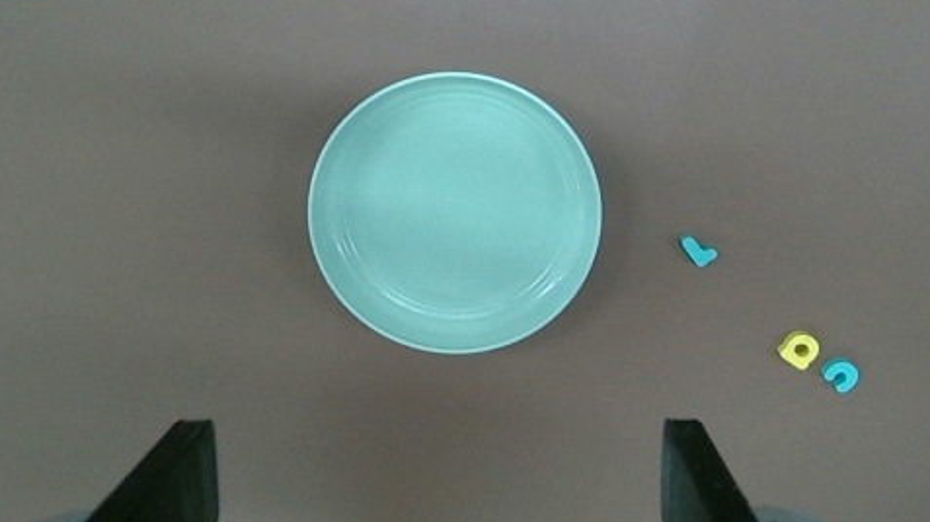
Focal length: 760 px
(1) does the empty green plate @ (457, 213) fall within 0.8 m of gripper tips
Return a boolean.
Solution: true
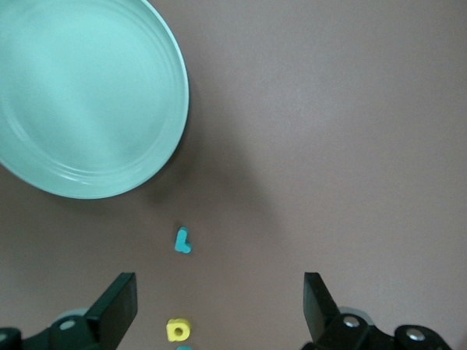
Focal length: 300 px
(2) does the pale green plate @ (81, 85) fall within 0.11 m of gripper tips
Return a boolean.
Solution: false
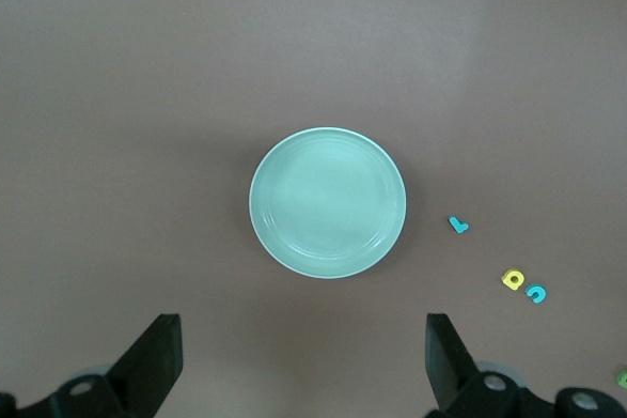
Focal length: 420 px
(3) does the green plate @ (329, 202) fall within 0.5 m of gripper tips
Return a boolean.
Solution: true
